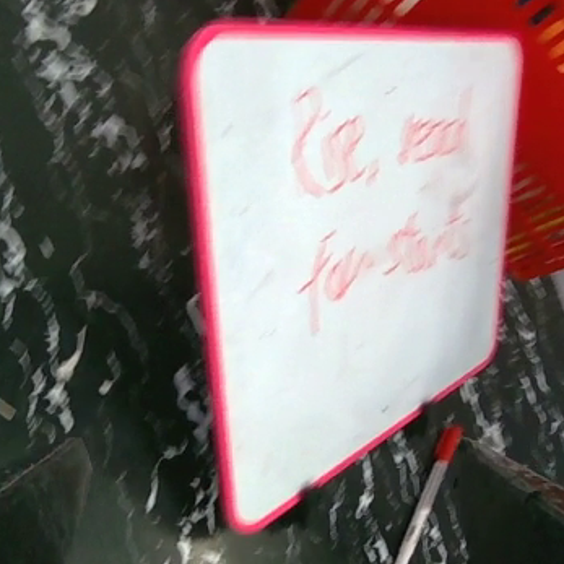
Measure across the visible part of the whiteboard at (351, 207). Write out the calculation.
Physical span ≈ 27.7 cm
Endpoints: (351, 26), (351, 462)
Apparent span = 462 - 26 = 436 px
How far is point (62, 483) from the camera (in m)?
0.13
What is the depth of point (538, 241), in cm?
66.4
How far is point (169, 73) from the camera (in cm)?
50.6
